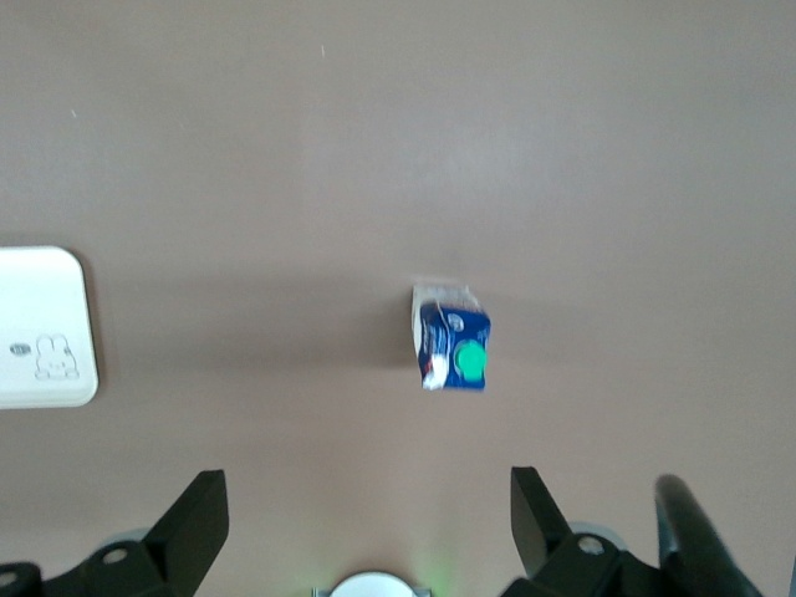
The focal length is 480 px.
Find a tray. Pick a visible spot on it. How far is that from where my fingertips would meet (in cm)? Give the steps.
Where the fingertips would meet: at (369, 475), depth ≈ 16.4 cm
Tray: at (42, 327), depth ≈ 64.7 cm
Ahead = object depth − fingertip depth = 64.7 − 16.4 = 48.3 cm
Right of the fingertips ≈ -47.5 cm
Down from the fingertips ≈ -2.3 cm
Total distance = √(ahead² + right² + down²) = √(48.3² + (-47.5)² + (-2.3)²) = 67.8 cm
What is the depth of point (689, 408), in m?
0.706
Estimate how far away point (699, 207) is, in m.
0.648
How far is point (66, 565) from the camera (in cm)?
73.0
